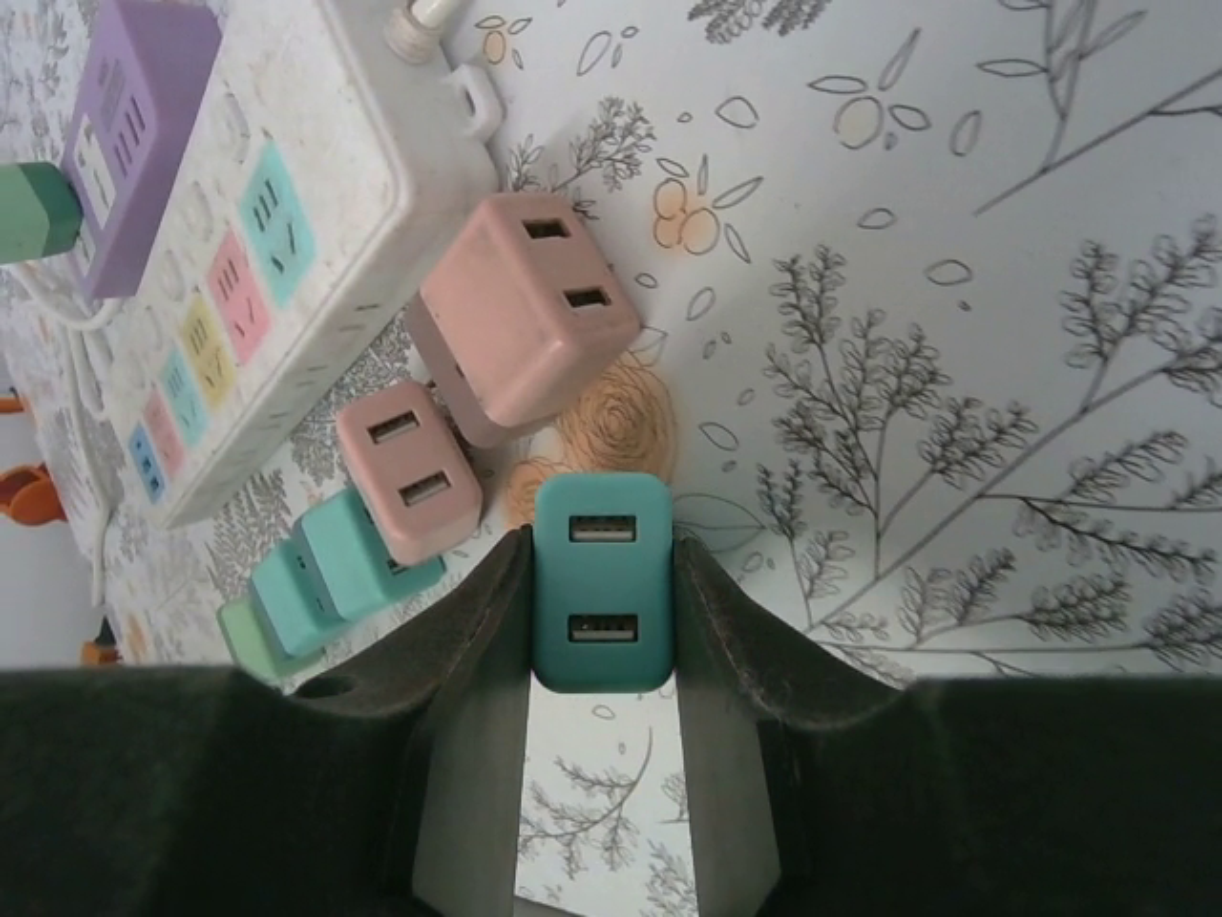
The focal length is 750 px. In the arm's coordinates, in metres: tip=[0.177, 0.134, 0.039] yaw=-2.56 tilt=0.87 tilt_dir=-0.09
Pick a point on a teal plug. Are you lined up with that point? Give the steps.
Teal plug: at (602, 608)
Spot straight below the gripper: (699, 505)
Gap right in the picture: about 0.010 m, after correcting for the viewing angle (in raw pixels, the point is left of the landing spot)
Gap up in the picture: about -0.003 m
Picture right, in the arm's axes = (cos(yaw), sin(yaw)) = (cos(-2.56), sin(-2.56)) = (-0.836, -0.549)
Picture up, in the arm's axes = (-sin(yaw), cos(yaw)) = (0.549, -0.836)
Move = gap right * picture right + gap up * picture up = 0.010 * (-0.836, -0.549) + (-0.003) * (0.549, -0.836) = (-0.010, -0.003) m
Target = tip + move = (0.177, 0.134) + (-0.010, -0.003) = (0.167, 0.131) m
Length of the move = sqrt((-0.010)^2 + (-0.003)^2) = 0.010 m
Lined up (within 0.02 m)? 0.010 < 0.02, so yes
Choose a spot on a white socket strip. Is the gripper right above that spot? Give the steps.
White socket strip: at (230, 249)
Spot straight below the gripper: (699, 505)
Gap right in the picture: about -0.157 m
Gap up in the picture: about 0.048 m
Picture right, in the arm's axes = (cos(yaw), sin(yaw)) = (cos(-2.56), sin(-2.56)) = (-0.836, -0.549)
Picture up, in the arm's axes = (-sin(yaw), cos(yaw)) = (0.549, -0.836)
Move = gap right * picture right + gap up * picture up = -0.157 * (-0.836, -0.549) + 0.048 * (0.549, -0.836) = (0.158, 0.046) m
Target = tip + move = (0.177, 0.134) + (0.158, 0.046) = (0.335, 0.180) m
Length of the move = sqrt(0.158^2 + 0.046^2) = 0.165 m
Lined up (within 0.02 m)? 0.165 >= 0.02, so no
